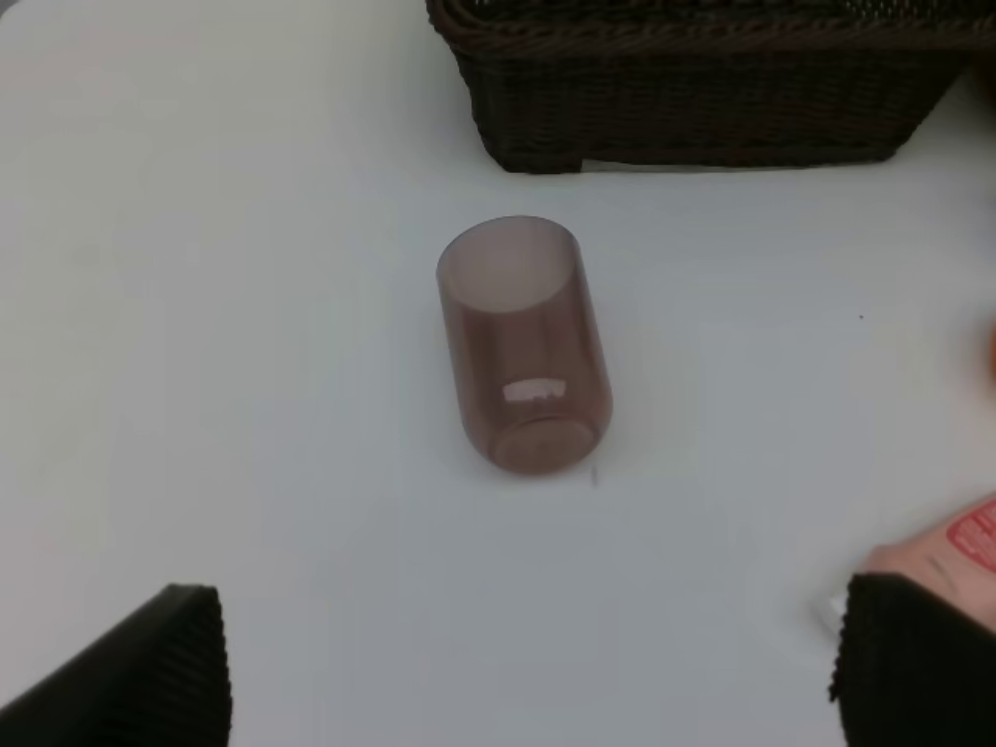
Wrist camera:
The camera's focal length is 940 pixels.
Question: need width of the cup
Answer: Approximately 6.6 cm.

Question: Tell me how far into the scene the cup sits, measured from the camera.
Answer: Approximately 39.7 cm.

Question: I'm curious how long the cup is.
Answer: Approximately 11.9 cm.

